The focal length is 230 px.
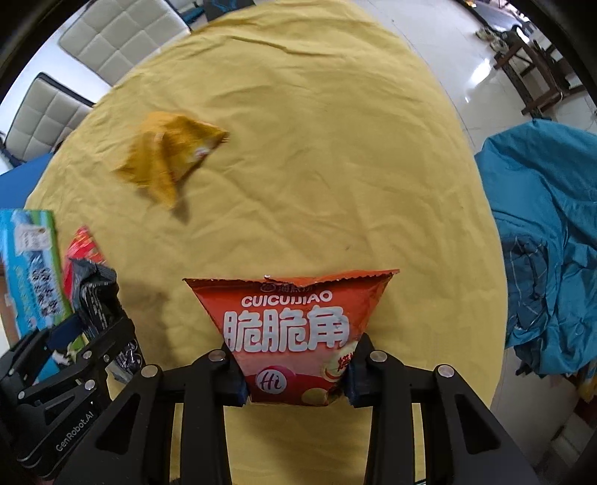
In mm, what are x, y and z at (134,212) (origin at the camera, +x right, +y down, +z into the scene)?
(-154, -38, 175)

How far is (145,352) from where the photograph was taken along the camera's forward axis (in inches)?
7.22

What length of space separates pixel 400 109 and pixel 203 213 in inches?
6.53

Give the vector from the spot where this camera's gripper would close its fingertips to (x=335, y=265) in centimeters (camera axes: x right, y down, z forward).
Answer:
(2.4, -2.8, 1.8)

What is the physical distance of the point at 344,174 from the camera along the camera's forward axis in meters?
0.141

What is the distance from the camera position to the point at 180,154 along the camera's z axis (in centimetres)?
14.2

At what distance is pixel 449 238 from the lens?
134 mm

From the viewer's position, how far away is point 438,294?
0.138 metres

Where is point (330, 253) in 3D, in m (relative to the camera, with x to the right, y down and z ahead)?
(0.022, 0.001, 0.147)

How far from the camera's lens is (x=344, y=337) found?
0.073 meters

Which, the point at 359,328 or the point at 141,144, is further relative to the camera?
the point at 141,144

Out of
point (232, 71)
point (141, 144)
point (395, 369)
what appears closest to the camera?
point (395, 369)

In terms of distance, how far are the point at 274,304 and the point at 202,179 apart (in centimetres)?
12.7

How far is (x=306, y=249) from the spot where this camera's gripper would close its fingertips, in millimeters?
44

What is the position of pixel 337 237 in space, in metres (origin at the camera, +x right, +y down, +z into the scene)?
(0.026, -0.009, 0.146)

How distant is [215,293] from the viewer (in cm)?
8.4

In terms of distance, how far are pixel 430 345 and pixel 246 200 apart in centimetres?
17.2

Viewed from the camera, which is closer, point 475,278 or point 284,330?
point 284,330

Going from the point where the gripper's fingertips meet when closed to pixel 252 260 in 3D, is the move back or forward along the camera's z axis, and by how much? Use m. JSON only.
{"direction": "forward", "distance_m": 0.027}

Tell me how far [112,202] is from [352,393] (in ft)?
0.857

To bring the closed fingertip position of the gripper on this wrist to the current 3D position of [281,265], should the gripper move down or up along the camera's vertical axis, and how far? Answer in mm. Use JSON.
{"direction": "up", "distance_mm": 28}

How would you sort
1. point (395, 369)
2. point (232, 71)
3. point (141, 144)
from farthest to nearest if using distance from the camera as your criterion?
1. point (232, 71)
2. point (141, 144)
3. point (395, 369)

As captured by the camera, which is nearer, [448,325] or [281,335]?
[281,335]

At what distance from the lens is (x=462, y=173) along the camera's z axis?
130 mm

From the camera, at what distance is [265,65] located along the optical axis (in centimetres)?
14.3

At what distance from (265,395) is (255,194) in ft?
0.408

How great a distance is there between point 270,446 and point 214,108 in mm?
320
